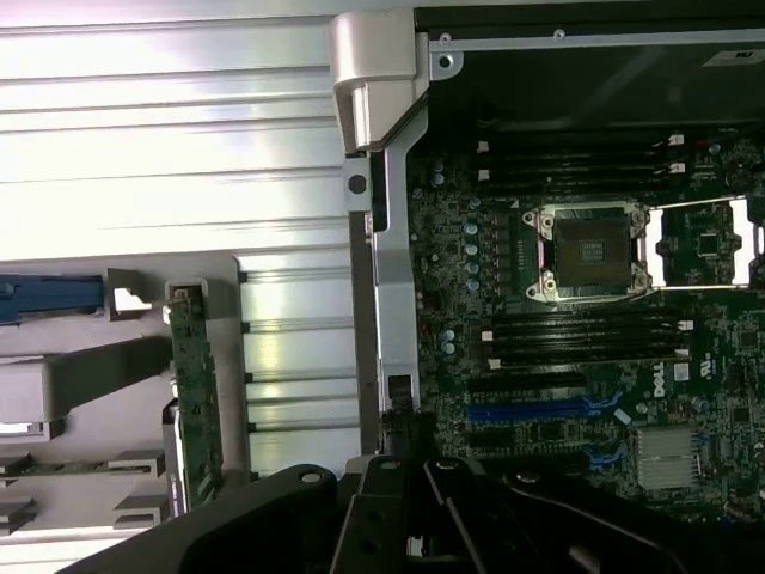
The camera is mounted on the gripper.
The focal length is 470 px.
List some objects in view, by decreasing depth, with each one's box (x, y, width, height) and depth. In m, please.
black RAM slot: [466, 427, 49, 21]; 0.357 m
green circuit board: [408, 129, 357, 394]; 0.355 m
black RAM slot: [484, 335, 204, 23]; 0.355 m
black RAM slot: [492, 316, 187, 20]; 0.355 m
black RAM slot: [491, 307, 190, 22]; 0.355 m
black RAM slot: [491, 325, 187, 22]; 0.355 m
open computer chassis: [331, 2, 434, 525]; 0.353 m
black RAM slot: [477, 178, 191, 21]; 0.353 m
black RAM slot: [479, 158, 190, 23]; 0.352 m
black RAM slot: [479, 134, 193, 24]; 0.352 m
black RAM slot: [472, 151, 197, 18]; 0.352 m
silver heatsink: [637, 427, 62, 63]; 0.351 m
black RAM slot: [466, 372, 121, 21]; 0.351 m
blue plastic part: [466, 391, 157, 31]; 0.350 m
black RAM slot: [490, 344, 195, 24]; 0.349 m
black RAM slot: [478, 170, 189, 25]; 0.349 m
blue plastic part: [585, 444, 41, 26]; 0.345 m
green circuit board: [170, 286, 52, 223]; 0.310 m
blue plastic part: [0, 275, 105, 50]; 0.249 m

